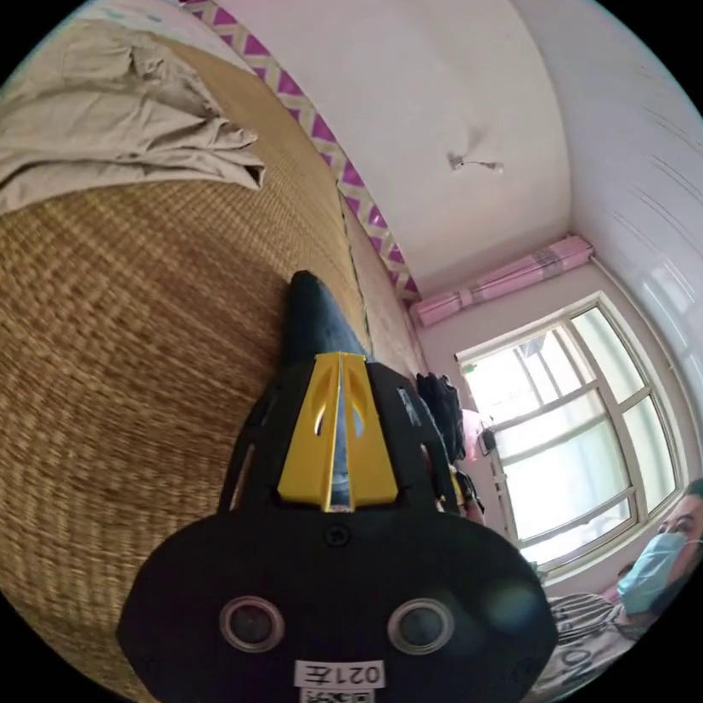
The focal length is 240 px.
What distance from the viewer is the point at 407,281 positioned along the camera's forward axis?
9.157 feet

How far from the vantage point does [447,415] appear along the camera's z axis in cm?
116.8

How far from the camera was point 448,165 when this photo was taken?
1.76 meters

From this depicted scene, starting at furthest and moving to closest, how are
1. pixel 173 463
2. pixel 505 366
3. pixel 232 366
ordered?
pixel 505 366 → pixel 232 366 → pixel 173 463

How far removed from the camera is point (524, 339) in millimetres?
2298

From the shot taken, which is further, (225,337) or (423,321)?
(423,321)

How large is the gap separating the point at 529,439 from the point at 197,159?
109.74 inches

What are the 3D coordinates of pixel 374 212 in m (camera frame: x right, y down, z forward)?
(0.239, -1.366, 2.139)

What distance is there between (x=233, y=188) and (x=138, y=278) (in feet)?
0.92

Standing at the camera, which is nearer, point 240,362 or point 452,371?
point 240,362

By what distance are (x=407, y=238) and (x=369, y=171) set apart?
81.5 cm

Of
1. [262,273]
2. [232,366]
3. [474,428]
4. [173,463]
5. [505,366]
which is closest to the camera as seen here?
[173,463]

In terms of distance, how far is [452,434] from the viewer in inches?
45.73

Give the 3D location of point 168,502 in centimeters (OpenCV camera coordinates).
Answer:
(-12.3, 10.2, 11.4)

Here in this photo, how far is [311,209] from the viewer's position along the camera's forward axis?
0.71 m

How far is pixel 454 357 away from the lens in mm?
2532

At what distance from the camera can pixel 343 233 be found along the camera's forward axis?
3.488ft

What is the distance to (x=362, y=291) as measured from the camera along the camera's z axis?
2.978 feet

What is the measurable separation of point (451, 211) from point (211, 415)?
2.73 metres

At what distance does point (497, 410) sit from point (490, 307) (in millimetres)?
1174

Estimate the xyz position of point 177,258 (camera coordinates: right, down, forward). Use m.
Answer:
(-0.177, -0.095, 0.195)

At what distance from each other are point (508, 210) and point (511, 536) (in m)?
3.26

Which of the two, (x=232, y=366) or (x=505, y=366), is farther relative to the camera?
(x=505, y=366)
